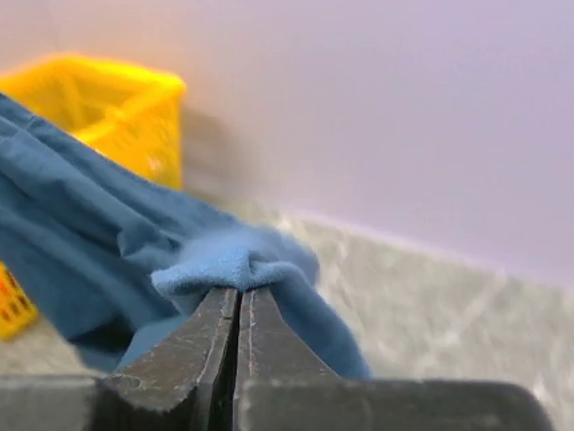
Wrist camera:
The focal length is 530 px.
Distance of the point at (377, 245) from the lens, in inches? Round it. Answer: 33 in
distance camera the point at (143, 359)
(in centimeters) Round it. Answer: 9 cm
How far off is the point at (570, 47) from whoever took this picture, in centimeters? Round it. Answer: 59 cm
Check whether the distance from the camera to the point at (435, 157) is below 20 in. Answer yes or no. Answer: No
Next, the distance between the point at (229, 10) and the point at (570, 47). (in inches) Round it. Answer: 18 in
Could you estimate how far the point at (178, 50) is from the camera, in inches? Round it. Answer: 34 in
